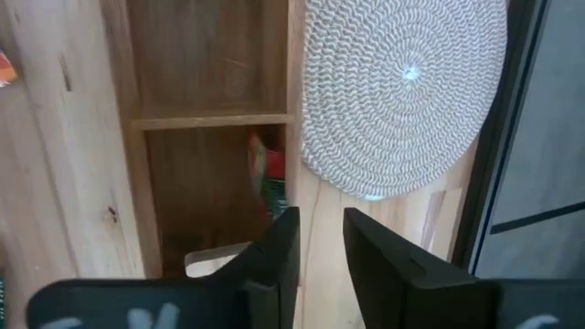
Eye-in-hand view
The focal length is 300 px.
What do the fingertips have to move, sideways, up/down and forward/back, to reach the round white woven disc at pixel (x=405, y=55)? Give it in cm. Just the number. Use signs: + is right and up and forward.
6.8, 5.6, 12.7
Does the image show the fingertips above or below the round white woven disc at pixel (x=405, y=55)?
below
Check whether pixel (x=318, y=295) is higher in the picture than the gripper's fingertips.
no
